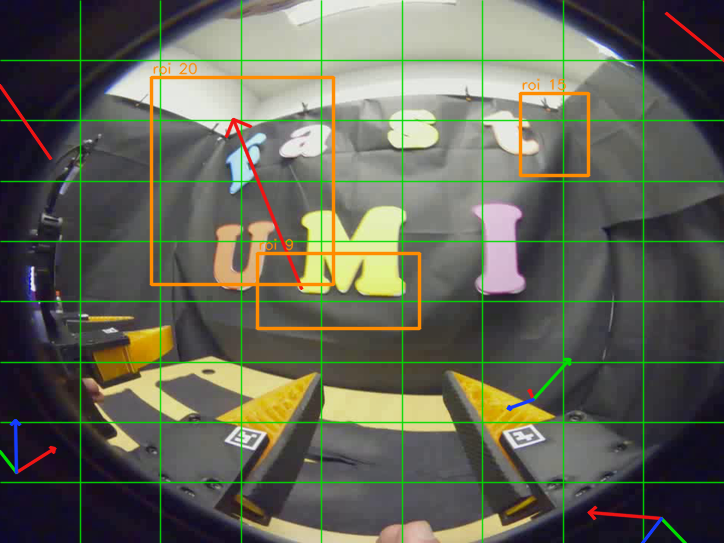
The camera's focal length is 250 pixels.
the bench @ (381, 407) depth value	0.56 m
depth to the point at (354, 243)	0.78 m
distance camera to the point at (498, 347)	0.61 m
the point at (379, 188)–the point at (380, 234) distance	0.19 m
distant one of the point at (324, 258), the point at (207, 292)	The point at (207, 292)
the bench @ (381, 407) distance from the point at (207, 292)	0.90 m
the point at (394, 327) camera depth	0.69 m
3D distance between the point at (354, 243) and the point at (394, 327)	0.32 m
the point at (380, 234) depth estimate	0.76 m
